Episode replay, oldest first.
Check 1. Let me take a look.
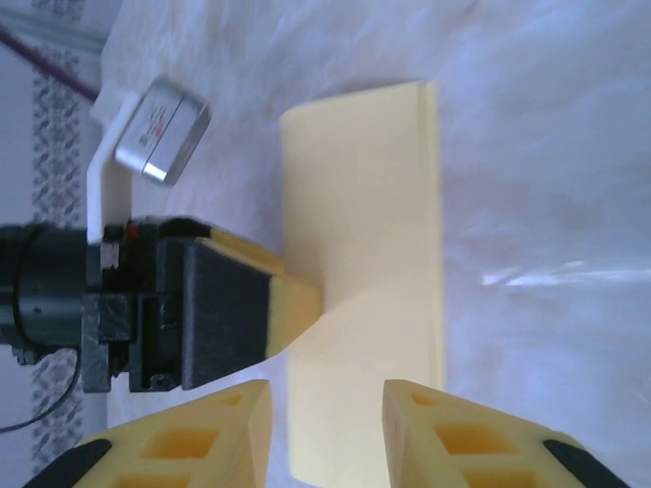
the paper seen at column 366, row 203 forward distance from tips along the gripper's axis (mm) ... 125
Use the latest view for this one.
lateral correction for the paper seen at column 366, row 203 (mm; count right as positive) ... +21
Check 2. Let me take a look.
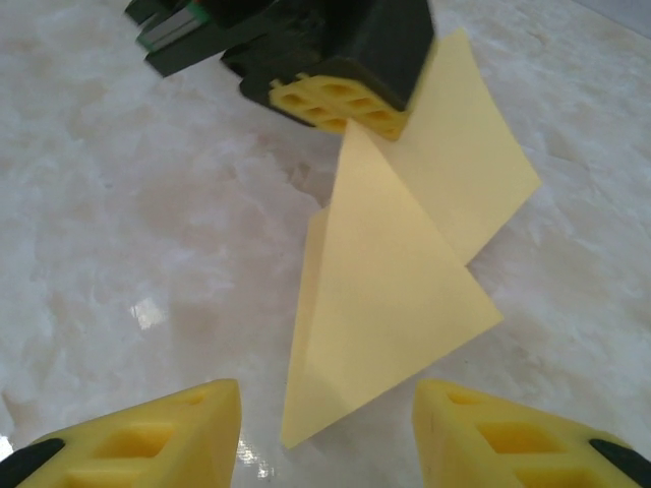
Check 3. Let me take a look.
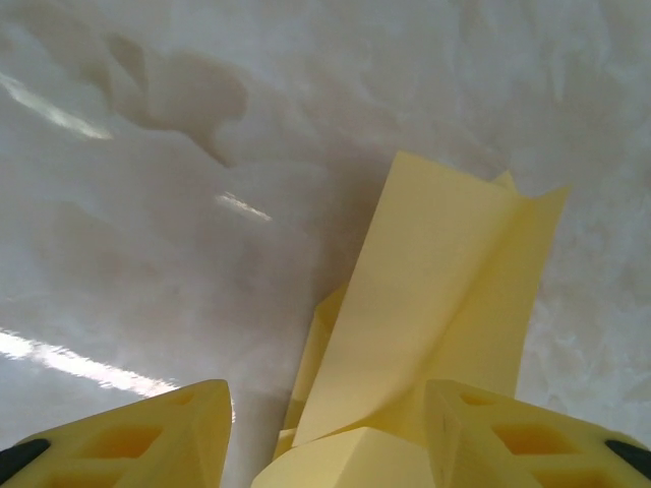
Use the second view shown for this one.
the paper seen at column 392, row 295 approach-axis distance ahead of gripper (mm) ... 53
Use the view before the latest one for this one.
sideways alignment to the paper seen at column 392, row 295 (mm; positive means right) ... +23
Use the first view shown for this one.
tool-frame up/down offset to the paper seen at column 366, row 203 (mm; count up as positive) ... +4
